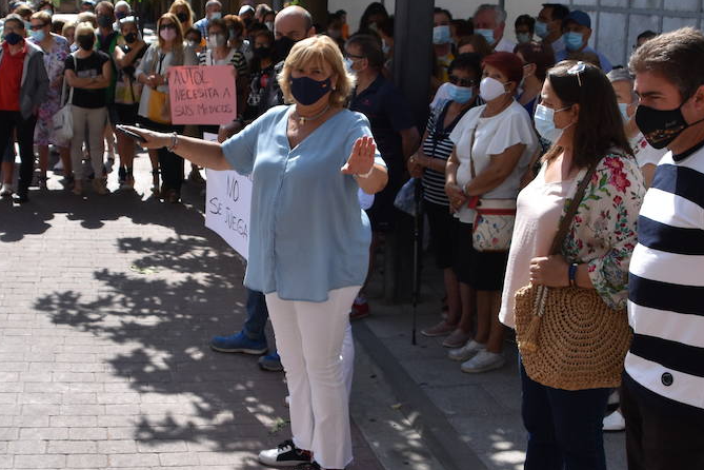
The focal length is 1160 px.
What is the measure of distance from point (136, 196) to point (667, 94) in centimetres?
1003

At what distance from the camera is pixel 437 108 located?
7.82m

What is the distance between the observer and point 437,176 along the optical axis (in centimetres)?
781

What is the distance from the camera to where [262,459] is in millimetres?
5783

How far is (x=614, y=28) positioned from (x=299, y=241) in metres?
12.9

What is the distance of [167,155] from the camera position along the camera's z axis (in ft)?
41.5

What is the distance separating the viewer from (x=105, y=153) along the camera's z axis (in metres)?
14.6

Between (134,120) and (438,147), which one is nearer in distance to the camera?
(438,147)

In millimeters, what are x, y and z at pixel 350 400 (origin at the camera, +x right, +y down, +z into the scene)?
(-9, 986, 6910)

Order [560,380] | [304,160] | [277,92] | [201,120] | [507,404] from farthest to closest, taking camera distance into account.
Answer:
1. [201,120]
2. [277,92]
3. [507,404]
4. [304,160]
5. [560,380]

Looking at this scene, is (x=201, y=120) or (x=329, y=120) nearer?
(x=329, y=120)

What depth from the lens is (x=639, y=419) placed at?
3.91m

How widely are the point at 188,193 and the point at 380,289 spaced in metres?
4.82

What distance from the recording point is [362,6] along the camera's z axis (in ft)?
81.8

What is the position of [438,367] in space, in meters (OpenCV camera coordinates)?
(0.53, 0.82, 7.27)

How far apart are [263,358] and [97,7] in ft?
26.2

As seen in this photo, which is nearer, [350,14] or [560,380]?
[560,380]

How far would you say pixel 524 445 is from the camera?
6.07 metres

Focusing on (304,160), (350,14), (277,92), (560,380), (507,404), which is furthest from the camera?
(350,14)

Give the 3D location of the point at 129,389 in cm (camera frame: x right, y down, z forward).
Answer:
(-132, 92, 681)

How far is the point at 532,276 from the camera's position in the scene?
430 centimetres

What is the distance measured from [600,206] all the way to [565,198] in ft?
0.45

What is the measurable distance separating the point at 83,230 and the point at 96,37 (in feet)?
7.96
